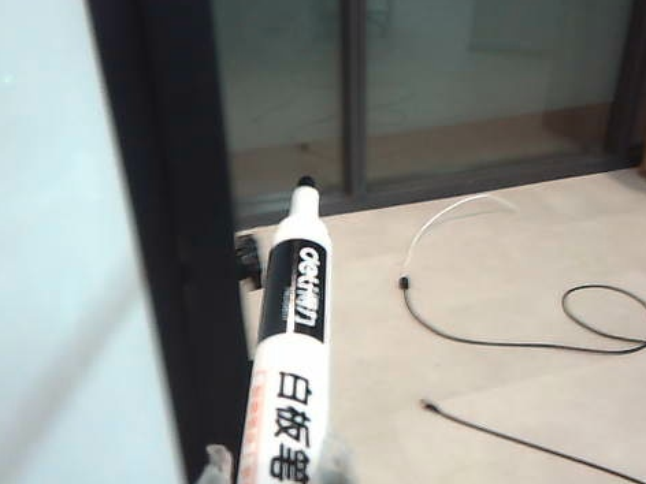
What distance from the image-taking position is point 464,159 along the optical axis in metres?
2.192

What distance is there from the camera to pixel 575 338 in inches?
60.65

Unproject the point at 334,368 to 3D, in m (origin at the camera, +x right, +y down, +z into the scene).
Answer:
(0.027, 0.297, 1.462)

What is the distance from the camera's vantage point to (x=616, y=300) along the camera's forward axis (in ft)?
5.498

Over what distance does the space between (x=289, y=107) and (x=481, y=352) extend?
0.952 m

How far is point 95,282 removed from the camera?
233 millimetres

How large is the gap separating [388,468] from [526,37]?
146.4 centimetres

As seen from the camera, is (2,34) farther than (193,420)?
No

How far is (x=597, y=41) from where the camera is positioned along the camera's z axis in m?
2.095

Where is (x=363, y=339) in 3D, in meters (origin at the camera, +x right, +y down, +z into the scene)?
(0.101, 0.244, 1.550)

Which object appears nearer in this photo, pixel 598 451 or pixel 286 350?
pixel 286 350

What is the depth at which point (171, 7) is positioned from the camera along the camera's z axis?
179 mm

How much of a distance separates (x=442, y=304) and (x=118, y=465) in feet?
4.777

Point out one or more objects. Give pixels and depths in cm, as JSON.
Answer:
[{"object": "pale floor", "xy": [542, 263], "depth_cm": 184.6}]

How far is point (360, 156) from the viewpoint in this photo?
205.5cm

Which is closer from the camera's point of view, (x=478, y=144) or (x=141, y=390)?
(x=141, y=390)

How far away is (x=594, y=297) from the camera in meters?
1.690

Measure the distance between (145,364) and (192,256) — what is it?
0.207 feet
